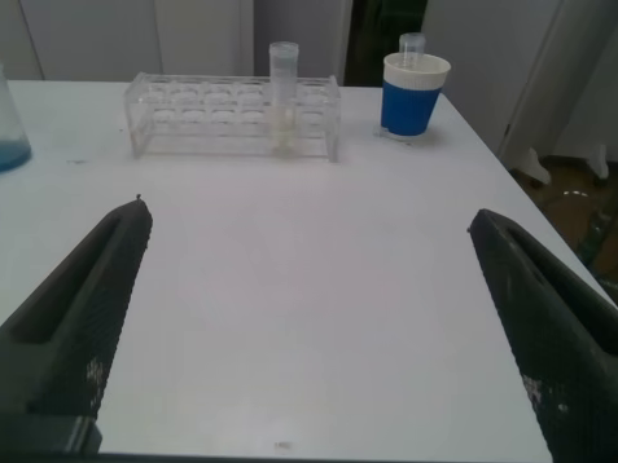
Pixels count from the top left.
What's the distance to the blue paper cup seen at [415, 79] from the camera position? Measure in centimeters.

48.3 cm

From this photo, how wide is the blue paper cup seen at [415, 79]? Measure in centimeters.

6.1 cm

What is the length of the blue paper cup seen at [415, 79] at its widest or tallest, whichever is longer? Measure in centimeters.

9.2 cm

